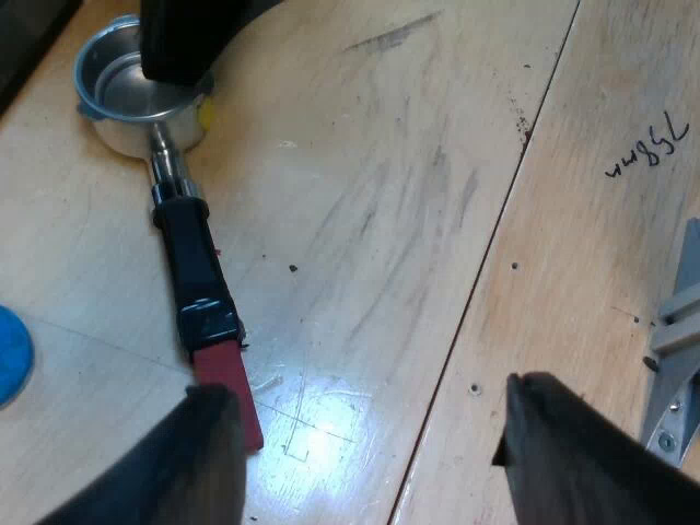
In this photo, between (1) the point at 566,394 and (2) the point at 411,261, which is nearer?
(1) the point at 566,394

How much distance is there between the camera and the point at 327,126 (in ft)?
1.174

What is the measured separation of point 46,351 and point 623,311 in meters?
0.282

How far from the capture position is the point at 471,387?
1.057 ft

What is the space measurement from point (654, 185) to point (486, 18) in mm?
140

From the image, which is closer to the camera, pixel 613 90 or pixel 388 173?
pixel 388 173

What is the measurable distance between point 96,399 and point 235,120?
15.6 centimetres

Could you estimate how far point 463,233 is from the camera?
13.77 inches

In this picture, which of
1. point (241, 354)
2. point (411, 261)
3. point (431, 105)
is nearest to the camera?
point (241, 354)

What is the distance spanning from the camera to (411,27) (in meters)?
0.389

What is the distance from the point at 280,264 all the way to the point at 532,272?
13.1cm

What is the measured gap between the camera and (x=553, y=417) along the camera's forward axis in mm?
97

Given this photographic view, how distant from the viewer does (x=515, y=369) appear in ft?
1.079

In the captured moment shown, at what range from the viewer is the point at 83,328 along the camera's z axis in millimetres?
301

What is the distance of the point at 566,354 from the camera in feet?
1.101

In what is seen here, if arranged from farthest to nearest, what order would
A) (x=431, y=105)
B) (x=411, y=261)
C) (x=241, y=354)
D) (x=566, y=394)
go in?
1. (x=431, y=105)
2. (x=411, y=261)
3. (x=241, y=354)
4. (x=566, y=394)

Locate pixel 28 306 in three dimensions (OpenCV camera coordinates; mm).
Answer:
(-148, 12, 300)

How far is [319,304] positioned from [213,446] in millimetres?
224

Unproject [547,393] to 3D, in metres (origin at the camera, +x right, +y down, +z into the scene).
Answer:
(0.030, 0.018, 0.105)

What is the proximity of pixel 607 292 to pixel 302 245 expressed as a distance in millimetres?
162

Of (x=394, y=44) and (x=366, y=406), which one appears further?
(x=394, y=44)

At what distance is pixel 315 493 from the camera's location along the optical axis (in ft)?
0.961

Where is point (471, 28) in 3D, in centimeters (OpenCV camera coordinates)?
(6.7, -14.9, 39.6)
